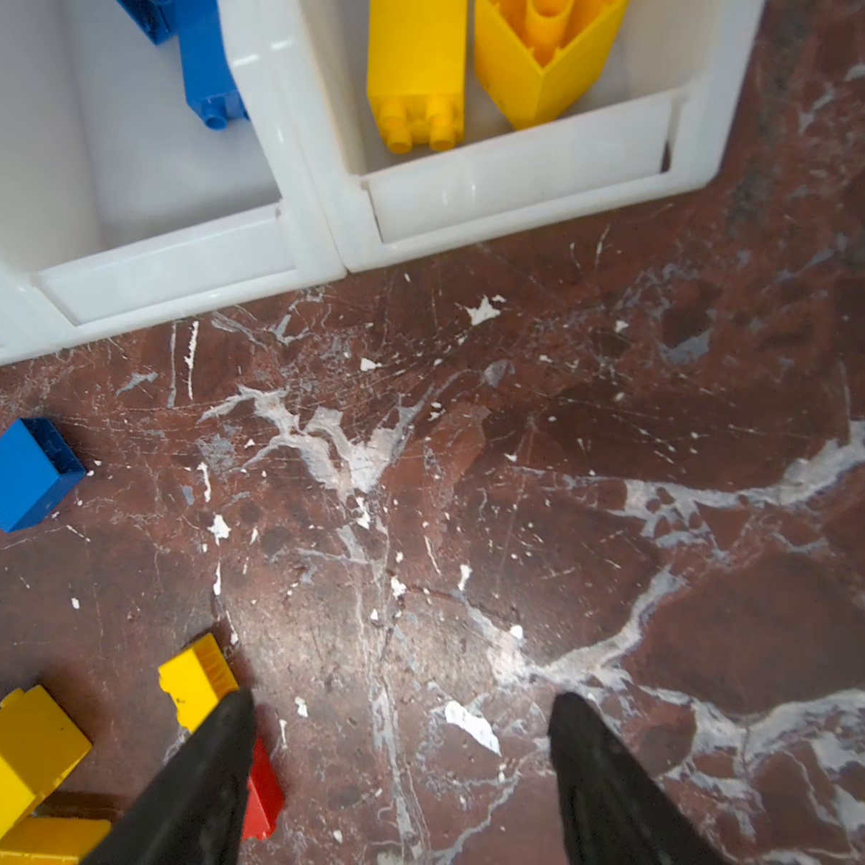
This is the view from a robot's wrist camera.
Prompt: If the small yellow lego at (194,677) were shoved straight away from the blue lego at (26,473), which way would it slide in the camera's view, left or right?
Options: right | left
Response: right

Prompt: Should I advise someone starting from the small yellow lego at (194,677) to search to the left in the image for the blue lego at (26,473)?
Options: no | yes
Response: yes

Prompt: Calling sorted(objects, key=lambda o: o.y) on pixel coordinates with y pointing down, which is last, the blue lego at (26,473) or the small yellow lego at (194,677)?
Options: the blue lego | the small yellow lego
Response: the small yellow lego

